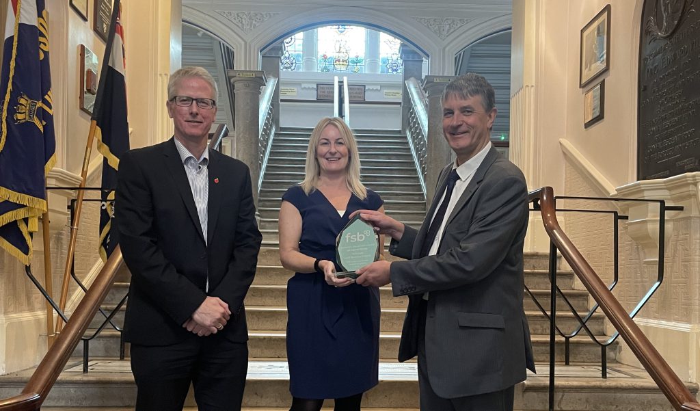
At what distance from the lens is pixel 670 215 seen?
12.8ft

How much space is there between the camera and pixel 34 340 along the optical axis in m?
3.69

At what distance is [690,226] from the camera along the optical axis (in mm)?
3734

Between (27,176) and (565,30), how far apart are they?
449 cm

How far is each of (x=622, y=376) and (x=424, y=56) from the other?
30.9 ft

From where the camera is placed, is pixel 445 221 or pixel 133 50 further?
pixel 133 50

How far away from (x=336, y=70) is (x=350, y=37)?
41.5 inches

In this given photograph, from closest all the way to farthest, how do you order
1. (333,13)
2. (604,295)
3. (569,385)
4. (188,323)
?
1. (188,323)
2. (604,295)
3. (569,385)
4. (333,13)

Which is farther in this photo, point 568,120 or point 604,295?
point 568,120

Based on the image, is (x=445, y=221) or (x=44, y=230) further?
(x=44, y=230)

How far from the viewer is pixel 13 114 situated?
3.33 m

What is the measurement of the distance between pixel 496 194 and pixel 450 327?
1.35ft

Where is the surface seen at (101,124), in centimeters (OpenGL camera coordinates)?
(-153, 50, -402)

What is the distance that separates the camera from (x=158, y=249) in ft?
6.51

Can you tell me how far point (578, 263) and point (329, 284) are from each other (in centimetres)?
125

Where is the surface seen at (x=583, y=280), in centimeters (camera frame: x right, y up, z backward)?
(103, -33, -289)

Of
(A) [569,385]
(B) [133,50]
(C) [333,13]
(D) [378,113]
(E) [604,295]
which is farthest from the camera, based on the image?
(D) [378,113]

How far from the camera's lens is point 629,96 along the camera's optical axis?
4.58 metres

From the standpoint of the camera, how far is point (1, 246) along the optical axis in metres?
3.33

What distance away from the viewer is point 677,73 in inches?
154

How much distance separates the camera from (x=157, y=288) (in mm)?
1949

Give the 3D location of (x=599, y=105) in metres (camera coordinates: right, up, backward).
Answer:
(1.91, 0.76, -4.99)

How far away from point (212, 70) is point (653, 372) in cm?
1297
